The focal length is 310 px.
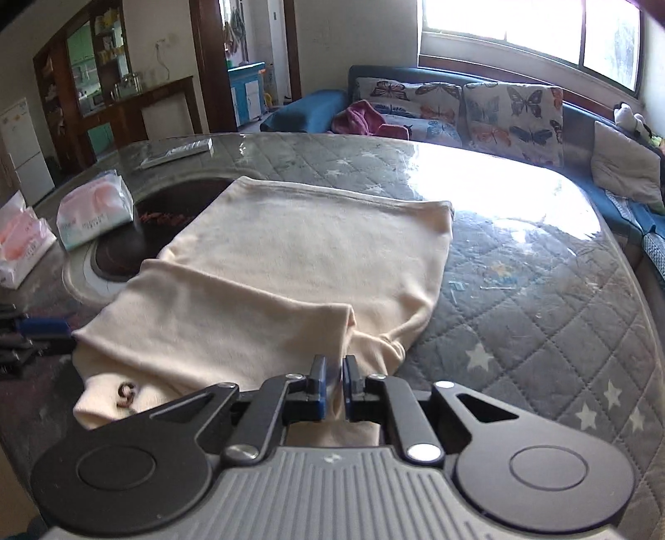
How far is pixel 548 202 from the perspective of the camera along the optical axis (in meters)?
0.36

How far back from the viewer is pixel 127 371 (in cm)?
18.3

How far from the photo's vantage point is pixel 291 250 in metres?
0.29

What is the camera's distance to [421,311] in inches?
8.59

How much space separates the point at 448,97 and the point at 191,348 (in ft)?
5.77

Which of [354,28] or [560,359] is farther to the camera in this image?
[354,28]

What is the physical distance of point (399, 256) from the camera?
10.92 inches

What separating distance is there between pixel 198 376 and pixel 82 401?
0.09m

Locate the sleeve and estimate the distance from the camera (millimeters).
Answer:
[233, 316], 197 millimeters

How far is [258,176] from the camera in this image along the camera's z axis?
1.403ft

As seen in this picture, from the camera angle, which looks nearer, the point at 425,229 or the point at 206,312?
the point at 206,312

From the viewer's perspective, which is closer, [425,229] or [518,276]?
[518,276]

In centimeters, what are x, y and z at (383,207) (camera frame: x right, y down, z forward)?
(5.7, -9.3, 34.2)

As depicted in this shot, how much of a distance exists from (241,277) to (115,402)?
15.1 cm

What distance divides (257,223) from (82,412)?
0.26 meters

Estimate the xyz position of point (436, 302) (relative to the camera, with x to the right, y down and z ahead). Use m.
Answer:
(0.084, 0.011, 0.242)

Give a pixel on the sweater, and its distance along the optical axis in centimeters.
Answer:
[299,249], 28.8 centimeters

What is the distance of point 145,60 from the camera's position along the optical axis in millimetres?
1679

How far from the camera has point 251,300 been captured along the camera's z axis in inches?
7.70
